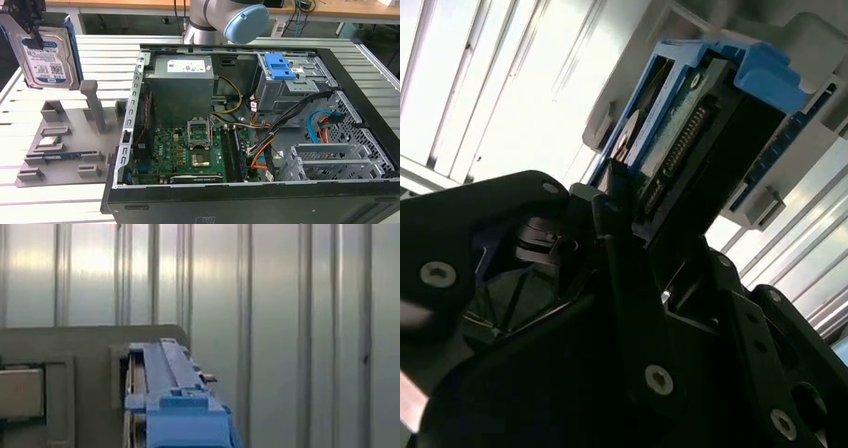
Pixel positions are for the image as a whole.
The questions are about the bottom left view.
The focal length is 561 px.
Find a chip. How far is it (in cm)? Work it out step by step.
Position in the image: (16, 396)
Opposite edges: (17, 365), (17, 422)
Size in pixels = 422 - 365 = 57 px
True size ~ 3.5 cm
Distance from the camera = focal length * true size / size in pixels = 561 * 3.5 / 57 = 34.4 cm
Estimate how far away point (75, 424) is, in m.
0.354
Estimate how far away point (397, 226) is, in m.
0.372
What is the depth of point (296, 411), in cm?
36.7
